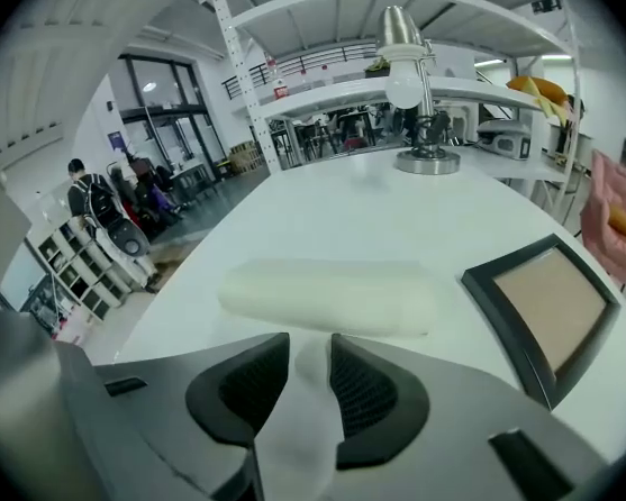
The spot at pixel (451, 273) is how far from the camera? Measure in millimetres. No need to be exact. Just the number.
116
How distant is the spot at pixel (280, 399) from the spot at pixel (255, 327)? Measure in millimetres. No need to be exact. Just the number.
59
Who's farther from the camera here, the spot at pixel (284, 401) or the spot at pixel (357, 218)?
spot at pixel (357, 218)
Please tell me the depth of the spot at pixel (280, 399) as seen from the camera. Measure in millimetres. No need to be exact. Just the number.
82
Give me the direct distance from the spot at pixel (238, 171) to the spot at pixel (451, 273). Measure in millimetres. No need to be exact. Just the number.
4777
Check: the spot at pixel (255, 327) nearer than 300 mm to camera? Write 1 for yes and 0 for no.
1
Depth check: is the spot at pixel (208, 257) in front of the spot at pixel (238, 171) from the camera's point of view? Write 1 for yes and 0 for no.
1
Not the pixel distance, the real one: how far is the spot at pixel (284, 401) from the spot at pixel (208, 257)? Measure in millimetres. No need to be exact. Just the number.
226
